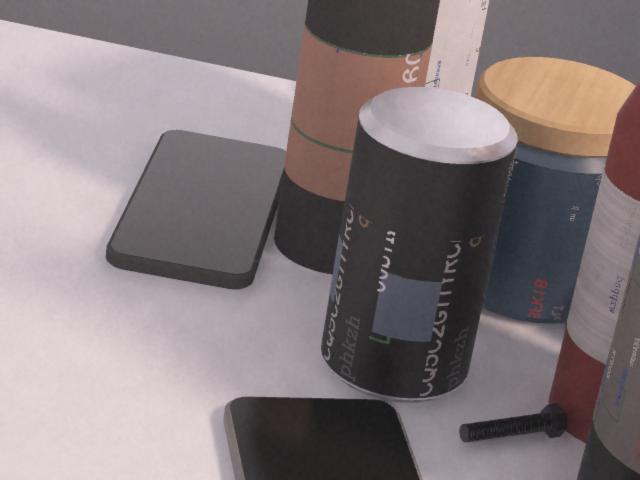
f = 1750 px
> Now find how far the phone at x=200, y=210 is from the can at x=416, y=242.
~7.2 inches
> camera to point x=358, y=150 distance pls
~28.2 inches
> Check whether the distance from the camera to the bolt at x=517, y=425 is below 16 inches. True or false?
false
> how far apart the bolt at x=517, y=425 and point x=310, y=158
~6.6 inches
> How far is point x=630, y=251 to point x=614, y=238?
~0.3 inches
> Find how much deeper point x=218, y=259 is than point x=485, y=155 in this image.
~4.9 inches
